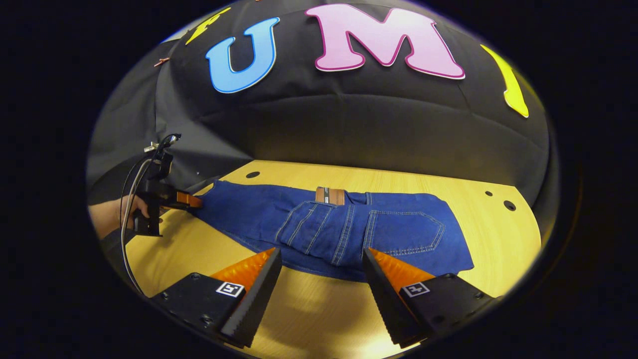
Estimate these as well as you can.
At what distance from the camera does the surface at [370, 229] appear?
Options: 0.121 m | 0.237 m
0.237 m
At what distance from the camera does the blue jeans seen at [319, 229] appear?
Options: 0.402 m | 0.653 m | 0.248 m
0.248 m
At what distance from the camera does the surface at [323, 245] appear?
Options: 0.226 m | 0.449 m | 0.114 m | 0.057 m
0.226 m
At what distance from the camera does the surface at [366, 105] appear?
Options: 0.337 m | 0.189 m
0.337 m
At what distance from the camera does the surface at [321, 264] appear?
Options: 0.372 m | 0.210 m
0.210 m
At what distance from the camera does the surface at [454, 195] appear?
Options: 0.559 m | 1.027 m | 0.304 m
0.304 m
